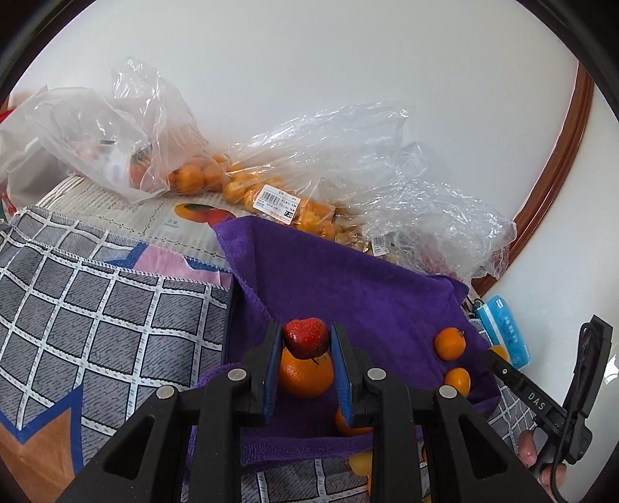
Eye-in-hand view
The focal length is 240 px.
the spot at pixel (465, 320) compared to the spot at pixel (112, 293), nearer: the spot at pixel (112, 293)
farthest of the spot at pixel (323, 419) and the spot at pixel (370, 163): the spot at pixel (370, 163)
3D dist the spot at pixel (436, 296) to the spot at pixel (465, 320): 60 millimetres
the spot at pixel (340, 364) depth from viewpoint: 87 millimetres
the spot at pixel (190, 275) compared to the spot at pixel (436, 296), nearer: the spot at pixel (190, 275)
